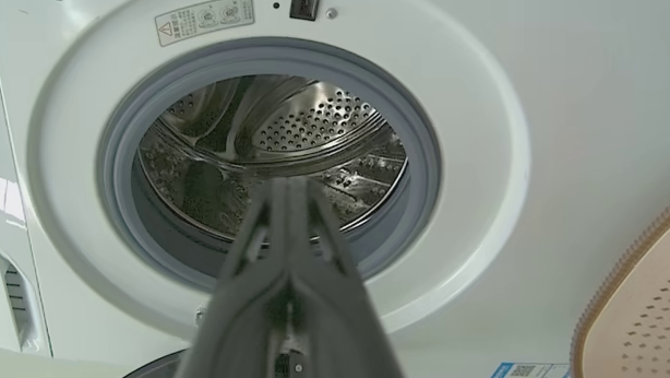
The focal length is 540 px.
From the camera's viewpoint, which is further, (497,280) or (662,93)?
(497,280)

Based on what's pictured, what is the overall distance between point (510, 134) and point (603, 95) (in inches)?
3.29

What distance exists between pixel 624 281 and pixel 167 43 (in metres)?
0.486

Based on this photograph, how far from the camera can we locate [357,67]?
0.466 meters

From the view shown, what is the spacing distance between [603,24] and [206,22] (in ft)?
1.046

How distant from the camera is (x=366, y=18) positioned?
1.437 ft

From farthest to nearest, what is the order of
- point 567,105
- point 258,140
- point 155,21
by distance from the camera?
point 258,140
point 567,105
point 155,21

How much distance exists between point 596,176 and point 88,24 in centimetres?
48.3

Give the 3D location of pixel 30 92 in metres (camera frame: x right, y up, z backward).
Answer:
(-0.260, 0.082, -0.431)

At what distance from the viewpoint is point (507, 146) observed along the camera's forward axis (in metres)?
0.532

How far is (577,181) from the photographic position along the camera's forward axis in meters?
0.550

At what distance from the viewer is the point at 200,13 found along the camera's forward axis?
16.58 inches

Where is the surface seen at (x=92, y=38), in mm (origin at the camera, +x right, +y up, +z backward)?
(-199, 123, -418)

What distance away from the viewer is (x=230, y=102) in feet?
2.986

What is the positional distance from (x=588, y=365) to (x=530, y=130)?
0.271 metres

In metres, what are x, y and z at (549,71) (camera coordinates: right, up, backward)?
(0.178, 0.099, -0.466)

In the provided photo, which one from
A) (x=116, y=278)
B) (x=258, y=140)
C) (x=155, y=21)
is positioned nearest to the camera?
(x=155, y=21)

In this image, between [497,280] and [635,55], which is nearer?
[635,55]

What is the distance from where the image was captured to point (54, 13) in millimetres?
391

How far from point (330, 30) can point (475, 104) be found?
0.500 ft

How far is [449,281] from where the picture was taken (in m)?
0.652

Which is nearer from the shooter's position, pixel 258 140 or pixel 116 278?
pixel 116 278

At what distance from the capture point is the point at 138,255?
0.596m
